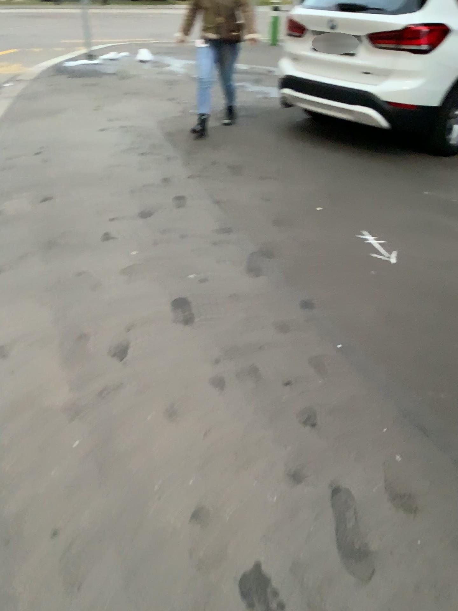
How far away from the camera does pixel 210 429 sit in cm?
177

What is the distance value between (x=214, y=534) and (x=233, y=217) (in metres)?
2.22

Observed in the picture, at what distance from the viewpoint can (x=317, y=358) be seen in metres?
2.11

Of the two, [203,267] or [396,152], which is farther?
[396,152]

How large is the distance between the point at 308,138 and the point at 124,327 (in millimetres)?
3444

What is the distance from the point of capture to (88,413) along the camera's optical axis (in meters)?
1.84

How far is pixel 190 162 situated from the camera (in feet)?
13.8

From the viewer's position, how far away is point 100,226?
3.14 metres

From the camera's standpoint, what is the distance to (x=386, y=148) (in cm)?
477

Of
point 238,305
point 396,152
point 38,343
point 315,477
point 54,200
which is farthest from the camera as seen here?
point 396,152

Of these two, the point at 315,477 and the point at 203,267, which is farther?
the point at 203,267

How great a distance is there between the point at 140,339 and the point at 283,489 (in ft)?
3.11

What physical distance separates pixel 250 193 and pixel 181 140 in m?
1.40

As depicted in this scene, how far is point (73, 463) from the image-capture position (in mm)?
1647

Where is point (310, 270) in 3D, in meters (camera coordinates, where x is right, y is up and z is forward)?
(0.45, 0.16, 2.75)

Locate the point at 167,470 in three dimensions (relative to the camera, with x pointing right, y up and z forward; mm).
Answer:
(-197, -552, 1624)

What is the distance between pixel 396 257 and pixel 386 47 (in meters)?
2.18

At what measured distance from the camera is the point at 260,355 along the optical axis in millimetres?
2117

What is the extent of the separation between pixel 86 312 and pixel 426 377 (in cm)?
152

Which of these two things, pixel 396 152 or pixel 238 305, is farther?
pixel 396 152

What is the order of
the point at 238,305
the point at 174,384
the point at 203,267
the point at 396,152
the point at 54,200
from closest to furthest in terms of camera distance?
1. the point at 174,384
2. the point at 238,305
3. the point at 203,267
4. the point at 54,200
5. the point at 396,152

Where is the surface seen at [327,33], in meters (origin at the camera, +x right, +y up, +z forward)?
(0.84, 2.27, 4.30)

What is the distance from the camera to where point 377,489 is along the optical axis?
1.56 metres
